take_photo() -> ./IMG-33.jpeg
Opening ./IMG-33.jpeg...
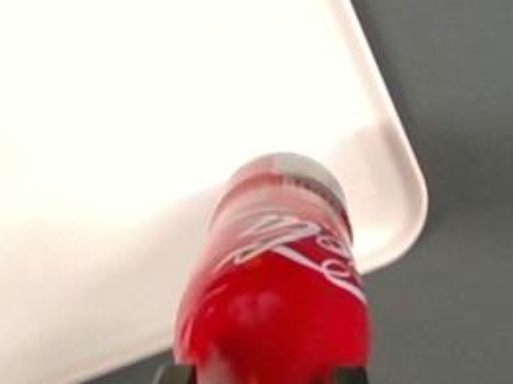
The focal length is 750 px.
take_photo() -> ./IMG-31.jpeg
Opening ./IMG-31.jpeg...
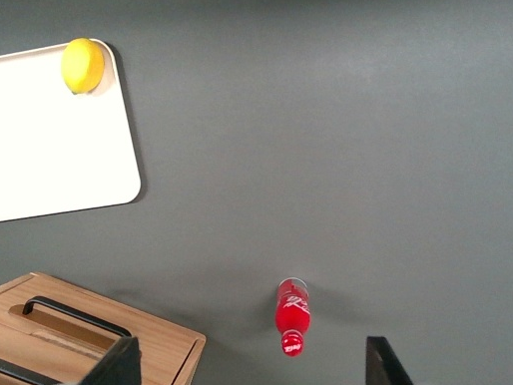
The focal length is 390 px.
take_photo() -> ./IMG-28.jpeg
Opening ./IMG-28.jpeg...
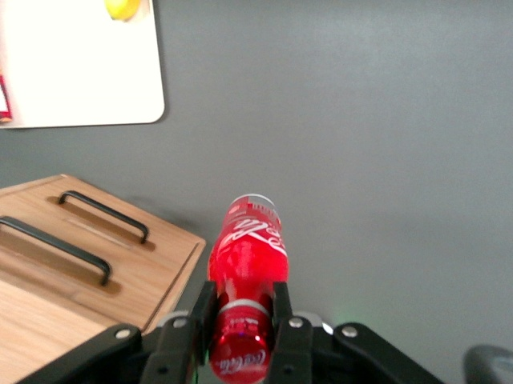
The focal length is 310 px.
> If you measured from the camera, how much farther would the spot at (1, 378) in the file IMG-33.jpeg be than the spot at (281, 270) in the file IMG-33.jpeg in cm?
23.4
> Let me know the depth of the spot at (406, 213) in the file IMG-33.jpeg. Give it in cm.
36.9
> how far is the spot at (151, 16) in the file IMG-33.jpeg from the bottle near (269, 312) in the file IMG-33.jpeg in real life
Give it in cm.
22.7
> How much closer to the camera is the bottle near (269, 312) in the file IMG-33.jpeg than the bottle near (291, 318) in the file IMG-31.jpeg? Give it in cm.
36.9
